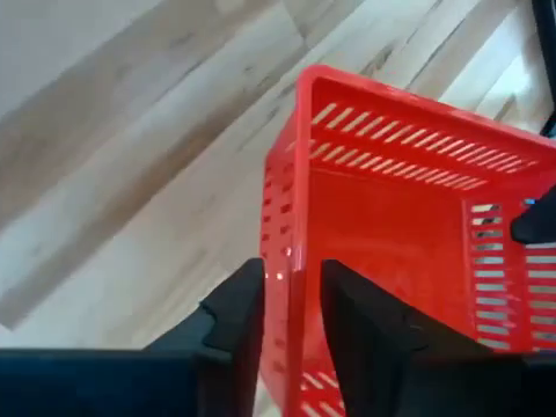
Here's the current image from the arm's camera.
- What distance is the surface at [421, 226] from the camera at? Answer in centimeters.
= 21.4
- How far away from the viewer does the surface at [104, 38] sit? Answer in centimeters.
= 21.7
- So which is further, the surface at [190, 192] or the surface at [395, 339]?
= surface at [190, 192]
